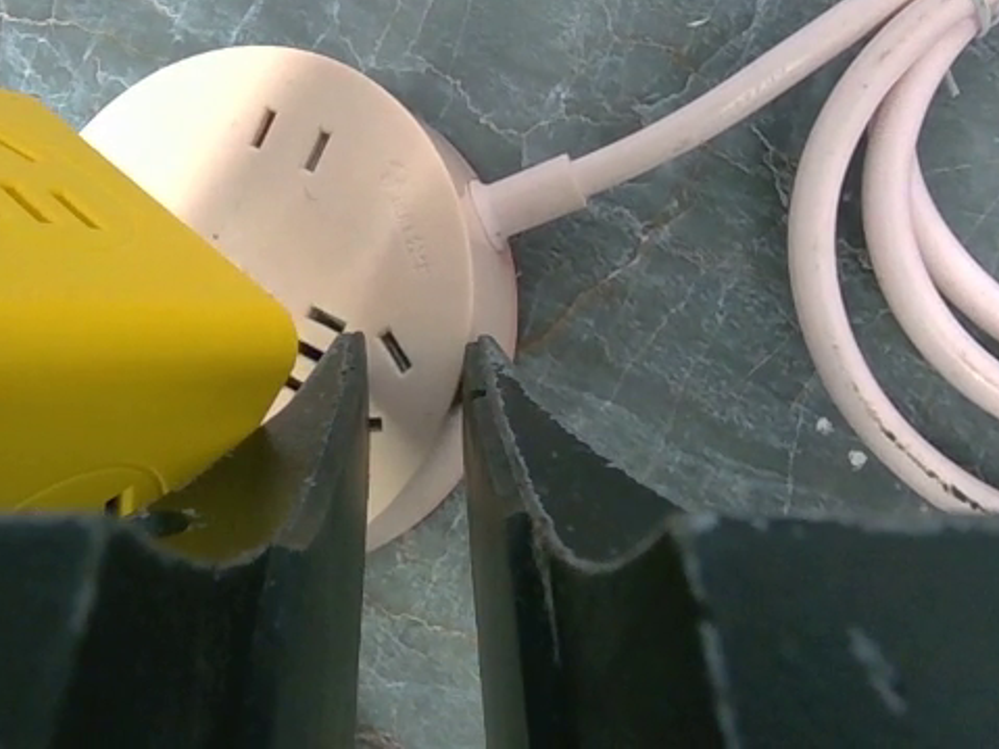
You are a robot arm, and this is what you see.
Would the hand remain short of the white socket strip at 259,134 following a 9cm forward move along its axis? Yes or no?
No
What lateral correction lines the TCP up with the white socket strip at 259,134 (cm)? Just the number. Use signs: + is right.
-3.0
